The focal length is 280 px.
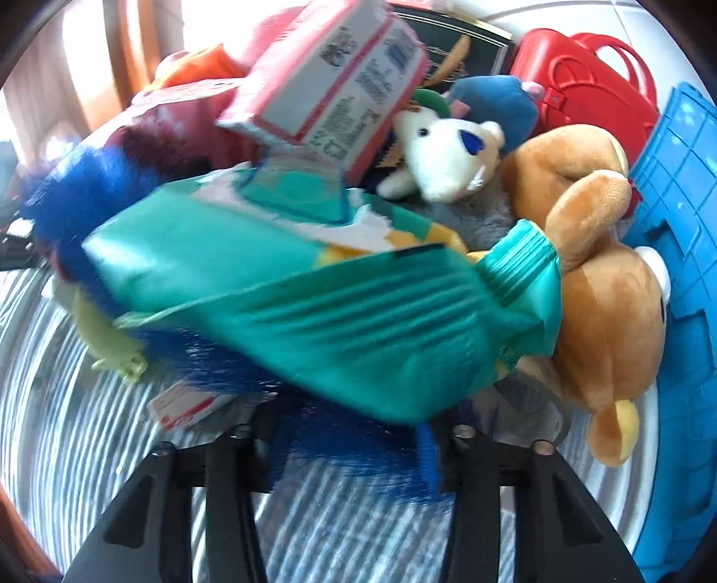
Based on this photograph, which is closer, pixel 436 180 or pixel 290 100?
pixel 290 100

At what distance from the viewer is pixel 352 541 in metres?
0.12

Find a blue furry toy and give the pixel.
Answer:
(85, 189)

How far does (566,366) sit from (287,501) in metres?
0.17

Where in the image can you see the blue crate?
[681,269]

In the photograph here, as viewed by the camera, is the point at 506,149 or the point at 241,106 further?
the point at 506,149

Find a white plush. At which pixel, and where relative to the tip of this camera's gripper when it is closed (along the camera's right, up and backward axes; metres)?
(448, 157), offset (0.043, 0.106, 0.019)

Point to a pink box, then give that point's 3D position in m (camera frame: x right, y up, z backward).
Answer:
(332,81), at (-0.010, 0.108, -0.100)

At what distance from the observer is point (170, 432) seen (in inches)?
5.18

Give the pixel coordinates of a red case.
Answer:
[583,85]

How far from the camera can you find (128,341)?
11.8cm

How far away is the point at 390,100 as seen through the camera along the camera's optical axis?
123 millimetres

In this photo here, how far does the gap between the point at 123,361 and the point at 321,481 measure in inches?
5.38

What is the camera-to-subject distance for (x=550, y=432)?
0.11 metres

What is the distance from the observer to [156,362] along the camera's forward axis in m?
0.15

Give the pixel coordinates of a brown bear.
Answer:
(605, 292)

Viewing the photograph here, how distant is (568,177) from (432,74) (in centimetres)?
35.9

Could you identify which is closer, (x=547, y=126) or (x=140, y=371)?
(x=140, y=371)

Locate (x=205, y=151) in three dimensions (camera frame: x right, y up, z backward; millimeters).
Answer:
(-83, 87, -122)

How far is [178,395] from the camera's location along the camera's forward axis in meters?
0.12

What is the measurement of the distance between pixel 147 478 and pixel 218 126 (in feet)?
0.53

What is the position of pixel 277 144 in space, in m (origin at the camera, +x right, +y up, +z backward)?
(-0.035, 0.077, -0.110)

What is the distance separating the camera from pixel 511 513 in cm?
12.2
